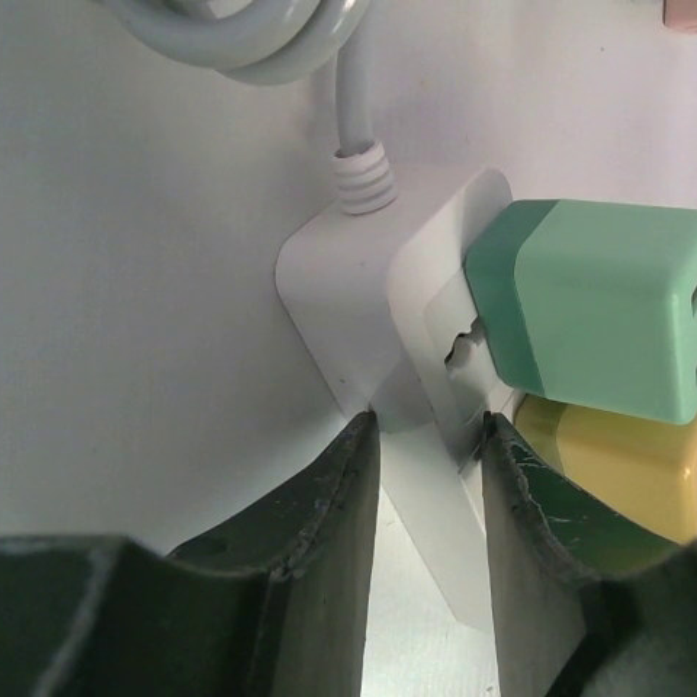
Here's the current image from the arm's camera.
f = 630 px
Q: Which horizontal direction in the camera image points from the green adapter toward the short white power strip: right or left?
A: left
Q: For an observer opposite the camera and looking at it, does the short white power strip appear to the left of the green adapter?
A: no
